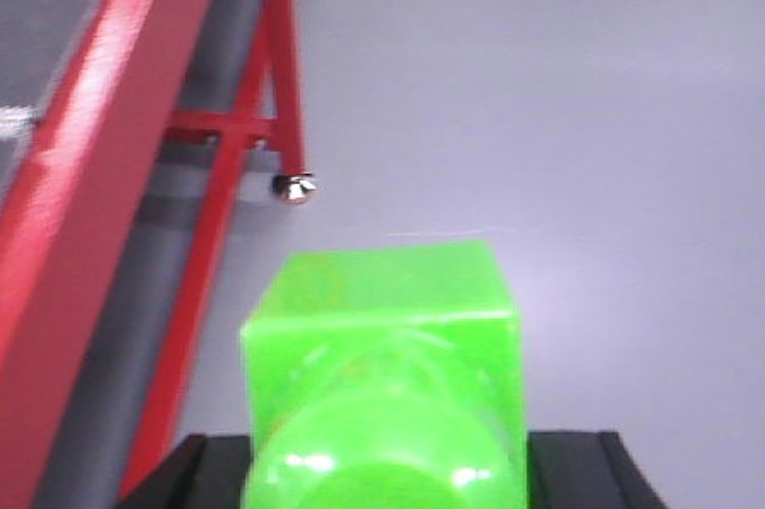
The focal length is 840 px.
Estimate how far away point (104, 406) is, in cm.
125.8
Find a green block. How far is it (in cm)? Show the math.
Location: (385, 504)
Edge pixels: (249, 475), (525, 467)
Size in the image = sqrt((525 - 249)^2 + (475 - 467)^2) = 276 px
Actual size ≈ 3.2 cm
Depth = focal length * actual size / size in the image = 840 * 3.2 / 276 = 9.7 cm
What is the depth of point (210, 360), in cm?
130.7
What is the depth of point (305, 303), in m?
0.117
